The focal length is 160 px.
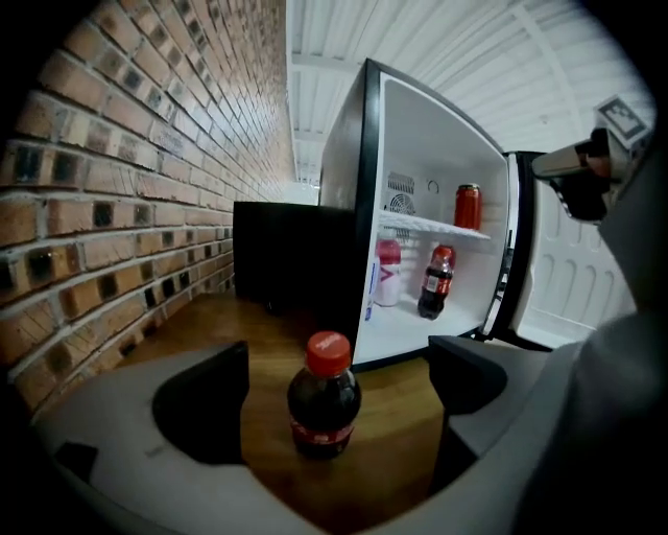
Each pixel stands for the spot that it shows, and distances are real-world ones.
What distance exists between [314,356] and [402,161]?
1.551 feet

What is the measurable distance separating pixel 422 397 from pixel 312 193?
4.135 ft

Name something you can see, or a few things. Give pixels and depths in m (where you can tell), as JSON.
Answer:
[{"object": "small cola bottle", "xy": [325, 395]}, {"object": "pink-capped bottle", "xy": [386, 274], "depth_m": 0.351}]

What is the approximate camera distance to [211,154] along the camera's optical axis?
380 mm

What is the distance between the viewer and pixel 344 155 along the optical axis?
0.653ft

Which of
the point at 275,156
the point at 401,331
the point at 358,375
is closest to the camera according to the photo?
the point at 358,375

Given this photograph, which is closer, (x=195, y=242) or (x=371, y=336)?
(x=371, y=336)

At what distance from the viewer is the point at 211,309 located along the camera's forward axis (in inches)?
14.09

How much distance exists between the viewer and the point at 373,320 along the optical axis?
1.037 feet

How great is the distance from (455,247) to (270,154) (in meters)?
1.42

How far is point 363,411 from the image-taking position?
0.18 m

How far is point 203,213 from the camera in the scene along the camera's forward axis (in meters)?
0.42

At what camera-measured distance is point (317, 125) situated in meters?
2.05

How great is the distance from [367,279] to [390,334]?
6.42 inches

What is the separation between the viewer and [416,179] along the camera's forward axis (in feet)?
1.28

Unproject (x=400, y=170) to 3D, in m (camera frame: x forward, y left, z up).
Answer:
(0.371, -0.173, 0.257)

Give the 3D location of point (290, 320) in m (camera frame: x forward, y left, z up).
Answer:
(0.384, 0.117, -0.140)

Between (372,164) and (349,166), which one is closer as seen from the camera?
(372,164)
